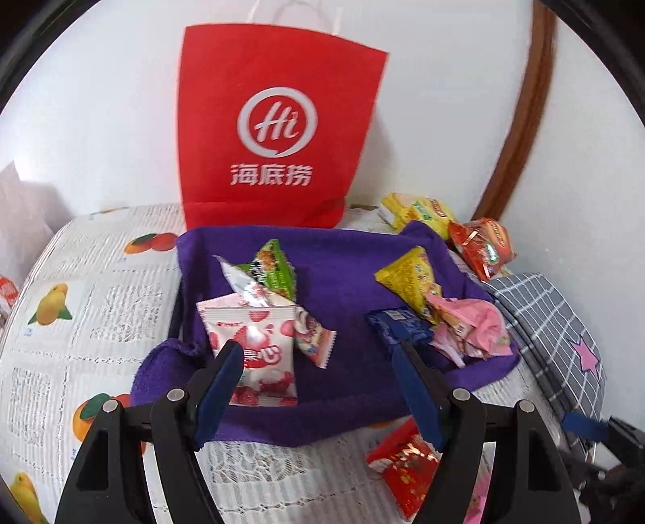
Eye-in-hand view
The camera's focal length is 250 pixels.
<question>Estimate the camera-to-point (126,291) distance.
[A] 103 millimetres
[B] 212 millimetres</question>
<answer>[B]</answer>
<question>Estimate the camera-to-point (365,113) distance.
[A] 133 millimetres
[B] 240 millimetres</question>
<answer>[B]</answer>
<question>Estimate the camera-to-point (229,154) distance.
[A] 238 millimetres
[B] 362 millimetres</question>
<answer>[A]</answer>
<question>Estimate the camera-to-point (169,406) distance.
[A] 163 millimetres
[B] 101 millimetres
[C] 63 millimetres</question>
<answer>[C]</answer>
